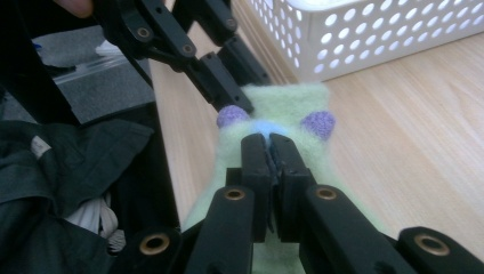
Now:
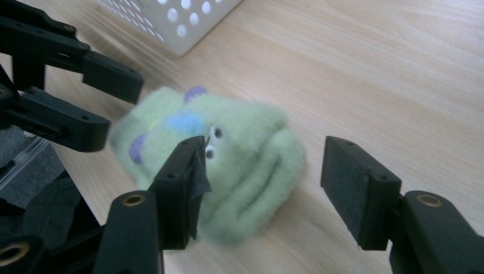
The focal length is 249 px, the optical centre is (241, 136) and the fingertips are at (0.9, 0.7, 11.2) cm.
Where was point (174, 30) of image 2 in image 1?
[314, 65]
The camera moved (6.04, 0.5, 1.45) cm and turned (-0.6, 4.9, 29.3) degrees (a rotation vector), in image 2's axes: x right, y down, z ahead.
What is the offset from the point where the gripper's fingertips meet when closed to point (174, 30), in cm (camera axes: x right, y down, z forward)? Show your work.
Match in image 1: (314, 65)
Lens distortion: small
Corrected for the turn = (314, 65) rotated by (0.6, -4.9, -29.3) degrees = (249, 42)
Shift in x = 249 - 174 = 75 px
Pixels from centre = 249 - 241 = 8 px
Depth = (focal length * move right - pixels from centre * move ahead) / shift = (249 * 6.04 - 8 * 1.45) / 75 = (1503.96 - 11.6) / 75 = 1492.36 / 75 = 19.9 cm
Right of the camera = (x - centre x) * depth / focal length = (174 - 241) * 19.9 / 249 = -5.4 cm
Down from the camera = (y - centre y) * depth / focal length = (30 - 136) * 19.9 / 249 = -8.5 cm
From the fingertips = (right, down, depth) - fingertips = (-5.4, -8.5, 19.9) - (0.9, 0.7, 11.2) = (-6.3, -9.2, 8.7) cm
Between the fingers? no
